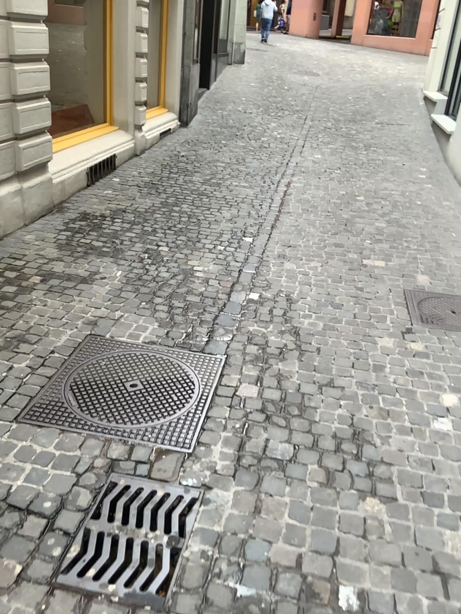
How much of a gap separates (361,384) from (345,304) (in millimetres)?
945

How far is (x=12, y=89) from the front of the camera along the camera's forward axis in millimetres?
4242

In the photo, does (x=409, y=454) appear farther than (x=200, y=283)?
No

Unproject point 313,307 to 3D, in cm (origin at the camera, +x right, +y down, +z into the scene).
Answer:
(55, 0, 378)

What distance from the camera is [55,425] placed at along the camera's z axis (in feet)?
8.31

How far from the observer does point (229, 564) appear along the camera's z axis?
195 cm

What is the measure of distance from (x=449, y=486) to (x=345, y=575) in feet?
2.21

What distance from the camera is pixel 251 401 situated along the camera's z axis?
111 inches

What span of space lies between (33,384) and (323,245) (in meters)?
2.80

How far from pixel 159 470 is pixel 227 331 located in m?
1.24

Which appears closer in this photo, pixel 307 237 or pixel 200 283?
pixel 200 283

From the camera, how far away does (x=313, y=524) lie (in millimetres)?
2132

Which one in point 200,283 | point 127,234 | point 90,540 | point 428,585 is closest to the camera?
point 428,585

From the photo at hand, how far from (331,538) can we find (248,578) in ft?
1.17

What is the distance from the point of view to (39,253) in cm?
421

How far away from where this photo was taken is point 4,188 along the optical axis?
171 inches

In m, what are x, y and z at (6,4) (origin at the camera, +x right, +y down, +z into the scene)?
(-1.61, -2.18, 4.06)

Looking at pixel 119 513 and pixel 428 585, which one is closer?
pixel 428 585

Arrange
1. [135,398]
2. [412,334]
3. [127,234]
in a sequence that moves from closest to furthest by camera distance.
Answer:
[135,398]
[412,334]
[127,234]

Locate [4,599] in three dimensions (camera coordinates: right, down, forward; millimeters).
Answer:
(-694, 898, 1783)

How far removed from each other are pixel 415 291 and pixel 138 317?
1986 millimetres

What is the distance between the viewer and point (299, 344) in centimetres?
334

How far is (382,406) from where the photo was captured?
2832mm
